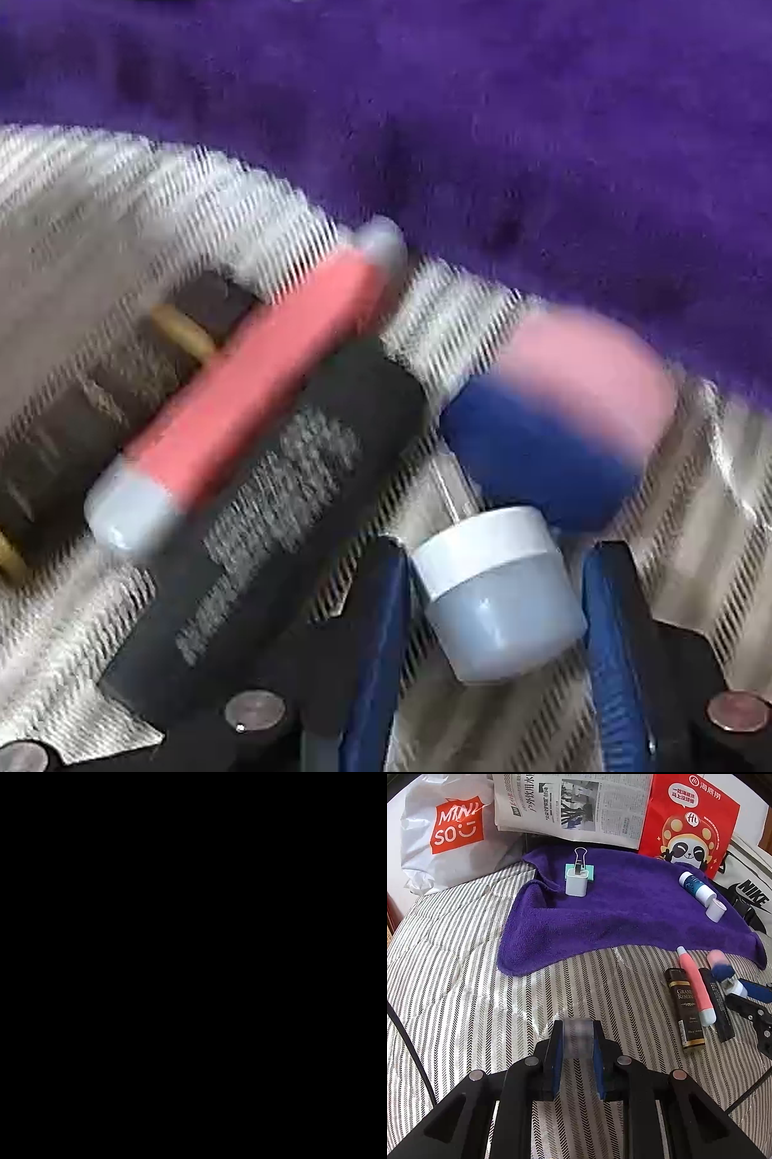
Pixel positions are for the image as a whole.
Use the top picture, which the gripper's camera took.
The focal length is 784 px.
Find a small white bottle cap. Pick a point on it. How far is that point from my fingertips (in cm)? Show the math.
Where the fingertips would meet: pixel (502, 580), depth ≈ 12.9 cm
Small white bottle cap: pixel (501, 594), depth ≈ 10.9 cm
Ahead = object depth − fingertip depth = 10.9 − 12.9 = -2.0 cm
Right of the fingertips ≈ 0.0 cm
Down from the fingertips ≈ -0.4 cm
Total distance = √(ahead² + right² + down²) = √((-2.0)² + 0.0² + (-0.4)²) = 2.0 cm
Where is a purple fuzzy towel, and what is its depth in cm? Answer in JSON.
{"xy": [608, 112], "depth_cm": 20.9}
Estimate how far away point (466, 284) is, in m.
0.168
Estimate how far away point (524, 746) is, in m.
0.113
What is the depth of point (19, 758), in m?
0.063
